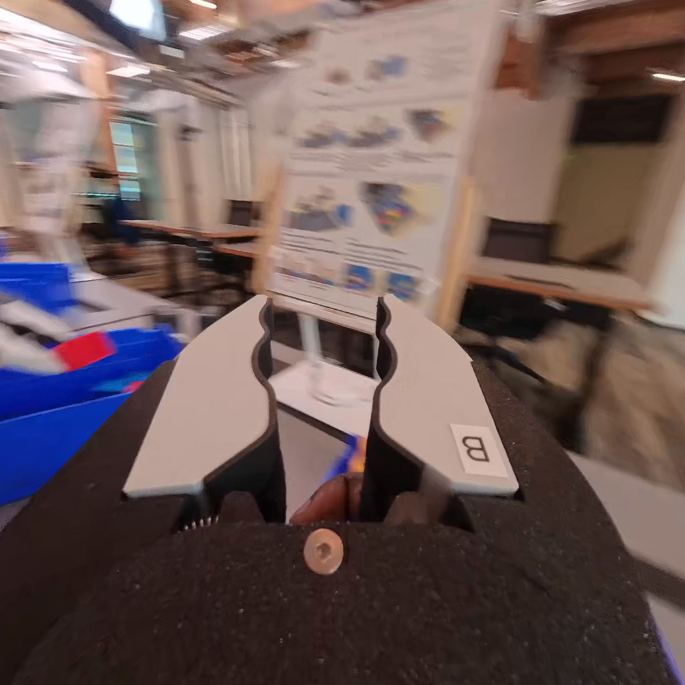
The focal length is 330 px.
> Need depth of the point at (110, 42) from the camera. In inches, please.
Looks like 147.8in.
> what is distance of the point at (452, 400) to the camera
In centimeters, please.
It's roughly 8.3cm from the lens.
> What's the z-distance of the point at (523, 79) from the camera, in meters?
Around 4.659m.
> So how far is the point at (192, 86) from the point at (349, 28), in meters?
About 5.550m.
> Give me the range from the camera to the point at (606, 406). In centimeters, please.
Estimated at 207.0cm.
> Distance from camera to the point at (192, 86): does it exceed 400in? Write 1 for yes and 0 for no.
0
